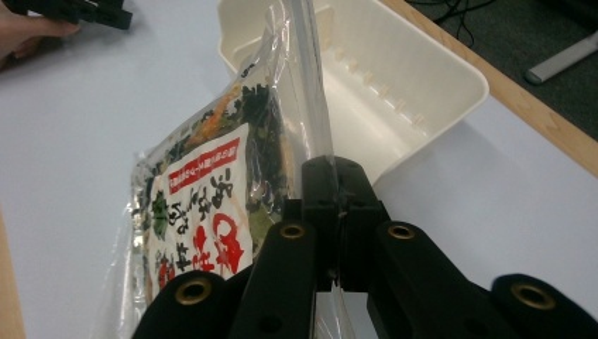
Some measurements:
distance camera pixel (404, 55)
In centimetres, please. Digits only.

29.5

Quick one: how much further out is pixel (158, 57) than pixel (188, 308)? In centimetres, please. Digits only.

33.3

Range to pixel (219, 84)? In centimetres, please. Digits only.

36.4

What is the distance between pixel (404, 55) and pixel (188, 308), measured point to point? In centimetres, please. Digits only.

30.2

